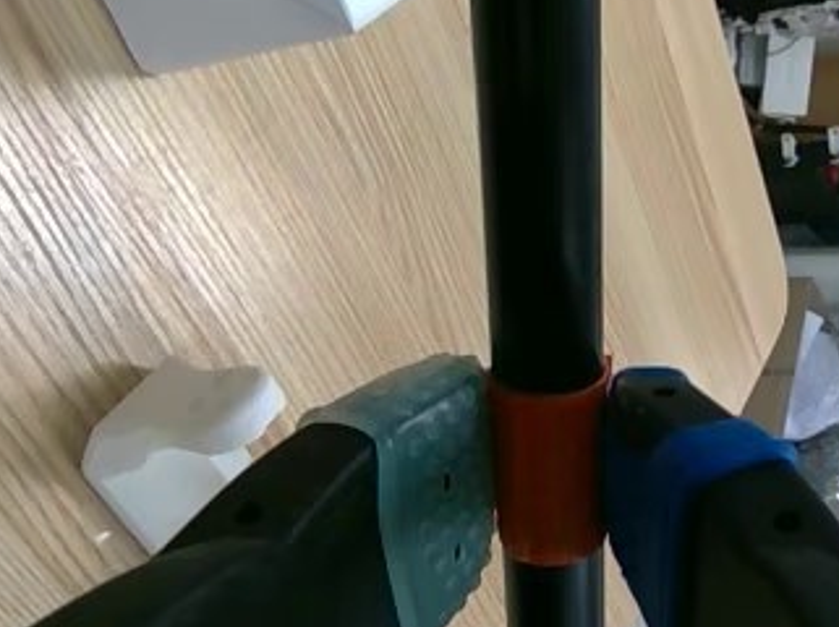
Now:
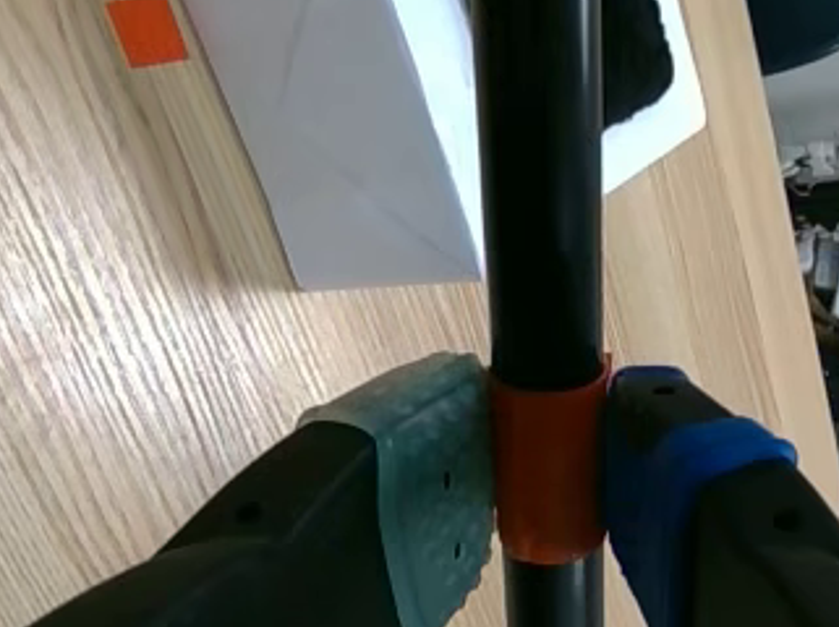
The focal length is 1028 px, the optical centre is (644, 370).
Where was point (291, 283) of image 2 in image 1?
[132, 67]
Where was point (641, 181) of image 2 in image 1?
out of view
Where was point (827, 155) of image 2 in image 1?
out of view
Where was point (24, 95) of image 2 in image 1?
out of view
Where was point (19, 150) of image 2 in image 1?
out of view
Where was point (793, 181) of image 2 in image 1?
out of view
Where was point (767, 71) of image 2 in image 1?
out of view
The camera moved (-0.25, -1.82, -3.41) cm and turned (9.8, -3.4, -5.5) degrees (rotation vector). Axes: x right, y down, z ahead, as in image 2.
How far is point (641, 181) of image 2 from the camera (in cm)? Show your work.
In image 1: out of view, so can't triangulate
Estimated depth ≈ 50.8 cm
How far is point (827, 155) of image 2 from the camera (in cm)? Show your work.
In image 1: out of view, so can't triangulate
Estimated depth ≈ 198.1 cm
